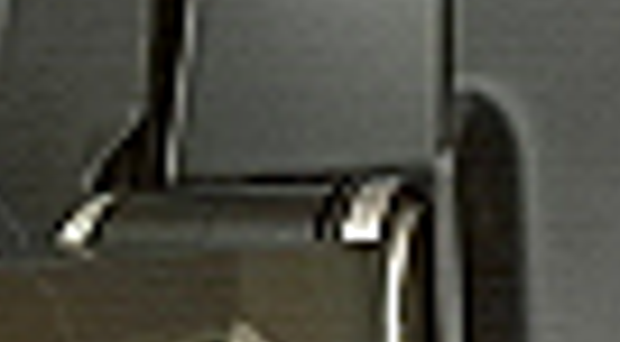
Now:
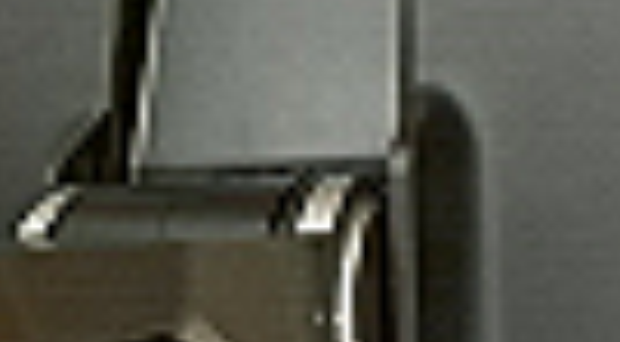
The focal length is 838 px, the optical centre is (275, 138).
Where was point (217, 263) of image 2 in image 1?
[266, 272]
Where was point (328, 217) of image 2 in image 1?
[374, 222]
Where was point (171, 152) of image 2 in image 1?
[209, 158]
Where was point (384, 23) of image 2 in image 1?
[422, 25]
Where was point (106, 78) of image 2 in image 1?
[143, 84]
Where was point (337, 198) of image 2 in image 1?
[383, 201]
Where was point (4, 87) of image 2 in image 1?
[40, 94]
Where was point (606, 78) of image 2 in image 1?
out of view
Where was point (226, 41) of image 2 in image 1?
[262, 45]
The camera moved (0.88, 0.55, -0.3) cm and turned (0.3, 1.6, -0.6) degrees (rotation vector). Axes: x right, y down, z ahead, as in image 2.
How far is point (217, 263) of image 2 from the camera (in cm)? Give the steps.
Match in image 1: (266, 272)
Lens distortion: small
With the camera's turn undone = (266, 272) rotated by (-0.3, -1.6, 0.6) degrees = (241, 276)
Shift in x = 241 - 217 = 24 px
Pixels from centre = 241 - 275 = -34 px
Depth = (focal length × move right - pixels from centre × move ahead) / shift = (838 × 0.88 - (-34) × (-0.3)) / 24 = (737.44 - 10.2) / 24 = 727.24 / 24 = 30.3 cm
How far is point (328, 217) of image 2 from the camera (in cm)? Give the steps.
Match in image 1: (374, 222)
Lens distortion: small
With the camera's turn undone = (374, 222) rotated by (-0.3, -1.6, 0.6) degrees = (349, 227)
Shift in x = 349 - 328 = 21 px
Pixels from centre = 349 - 275 = 74 px
Depth = (focal length × move right - pixels from centre × move ahead) / shift = (838 × 0.88 - 74 × (-0.3)) / 21 = (737.44 - (-22.2)) / 21 = 759.64 / 21 = 36.2 cm
